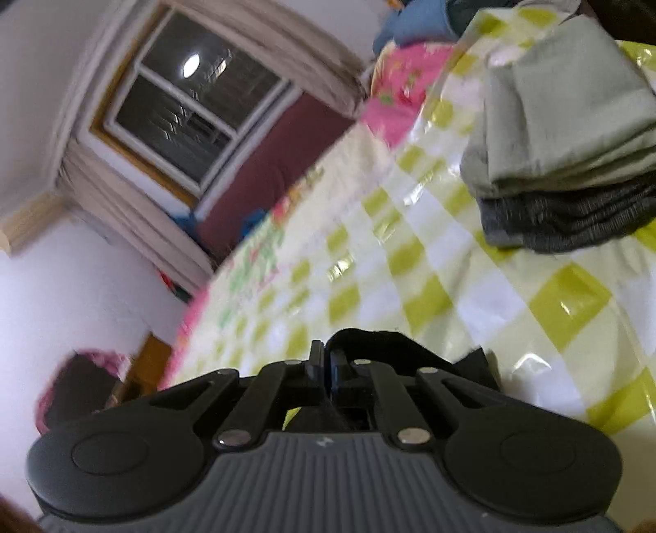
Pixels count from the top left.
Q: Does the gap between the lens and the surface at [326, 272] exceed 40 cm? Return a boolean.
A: true
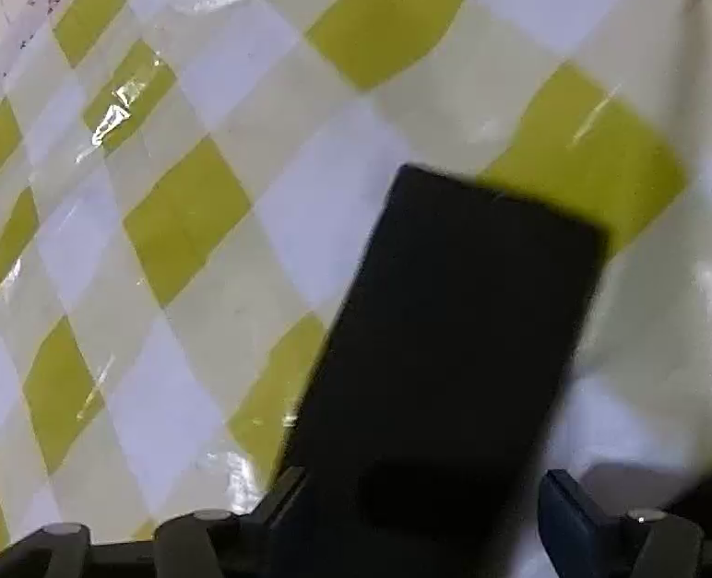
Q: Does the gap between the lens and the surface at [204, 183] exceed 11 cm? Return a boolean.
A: true
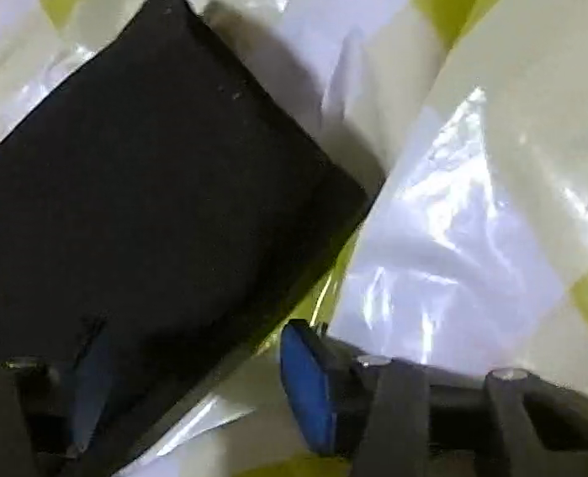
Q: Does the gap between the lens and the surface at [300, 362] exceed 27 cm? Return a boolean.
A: false
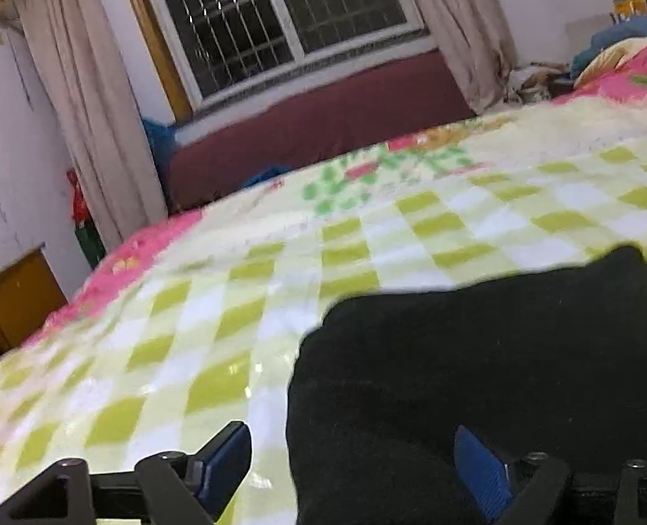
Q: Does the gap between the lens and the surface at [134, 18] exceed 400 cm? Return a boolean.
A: false
